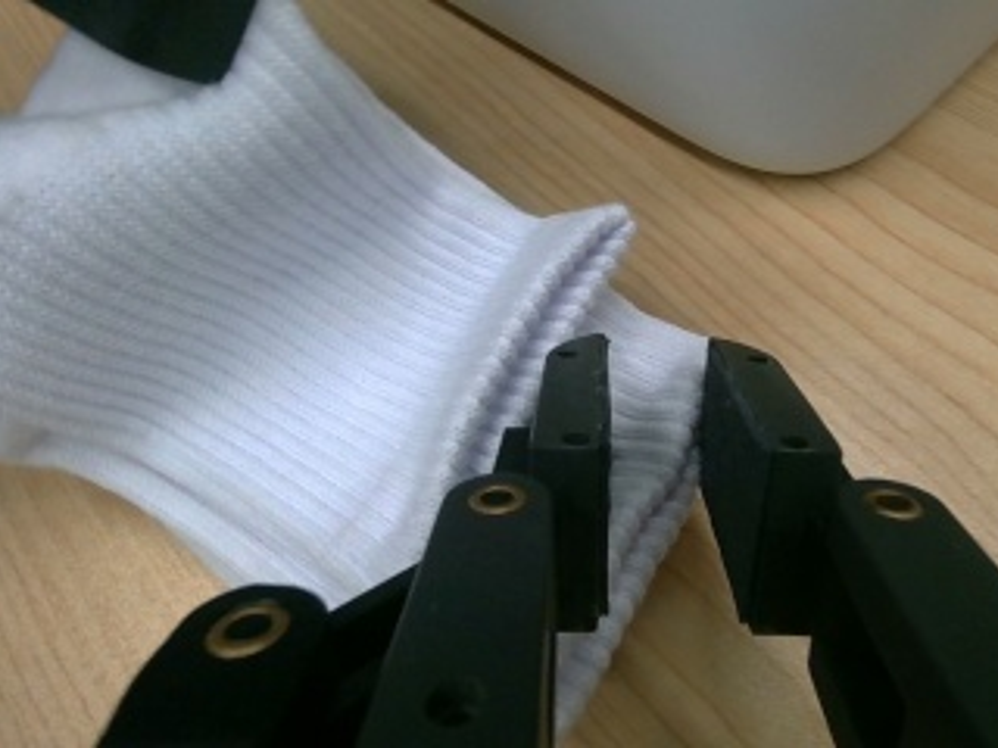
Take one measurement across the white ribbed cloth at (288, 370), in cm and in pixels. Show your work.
Actual size: about 7.8 cm
Opposite edges: (203, 557), (401, 123)
Size in the image = sqrt((401 - 203)^2 + (557 - 123)^2) = 477 px
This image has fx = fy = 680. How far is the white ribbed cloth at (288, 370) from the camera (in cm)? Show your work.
Depth = focal length * actual size / size in the image = 680 * 7.8 / 477 = 11.1 cm
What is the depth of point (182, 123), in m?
0.11
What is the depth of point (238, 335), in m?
0.11
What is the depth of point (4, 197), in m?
0.10
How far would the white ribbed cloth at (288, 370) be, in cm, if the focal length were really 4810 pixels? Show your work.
Depth = focal length * actual size / size in the image = 4810 * 7.8 / 477 = 78.7 cm
